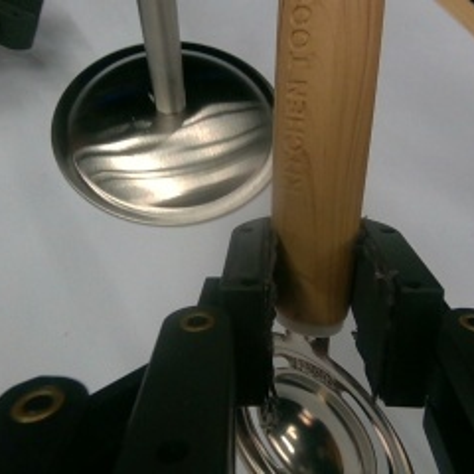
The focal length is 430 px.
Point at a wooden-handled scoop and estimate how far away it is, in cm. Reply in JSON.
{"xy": [330, 28], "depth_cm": 8.1}
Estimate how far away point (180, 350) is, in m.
0.064
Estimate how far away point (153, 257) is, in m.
0.238
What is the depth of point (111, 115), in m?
0.269
